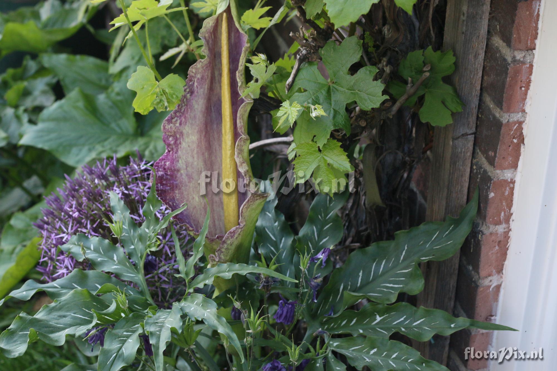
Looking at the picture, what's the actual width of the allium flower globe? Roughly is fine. 21 centimeters
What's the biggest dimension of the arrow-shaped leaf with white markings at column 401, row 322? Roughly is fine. 22 centimeters
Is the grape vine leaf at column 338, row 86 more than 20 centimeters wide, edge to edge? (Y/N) N
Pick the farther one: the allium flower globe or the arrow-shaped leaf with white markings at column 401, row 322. The allium flower globe
